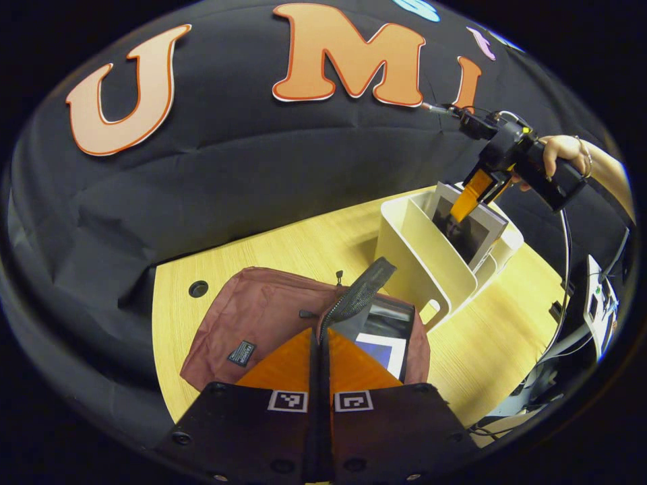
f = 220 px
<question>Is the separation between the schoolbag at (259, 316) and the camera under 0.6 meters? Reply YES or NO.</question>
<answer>YES</answer>
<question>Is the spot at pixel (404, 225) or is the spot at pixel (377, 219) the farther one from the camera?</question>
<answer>It's the spot at pixel (377, 219).</answer>
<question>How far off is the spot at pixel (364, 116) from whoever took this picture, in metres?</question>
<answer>Around 0.415 meters.</answer>
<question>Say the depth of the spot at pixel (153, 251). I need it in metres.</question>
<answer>Its depth is about 0.462 meters.</answer>
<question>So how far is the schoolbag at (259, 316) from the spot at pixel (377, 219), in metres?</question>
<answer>Close to 0.502 meters.</answer>
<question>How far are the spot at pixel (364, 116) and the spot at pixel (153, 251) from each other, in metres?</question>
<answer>They're about 0.671 meters apart.</answer>
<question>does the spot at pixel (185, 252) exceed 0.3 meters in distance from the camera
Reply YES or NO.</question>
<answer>YES</answer>
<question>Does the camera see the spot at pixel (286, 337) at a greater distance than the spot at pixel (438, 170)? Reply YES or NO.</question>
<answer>NO</answer>
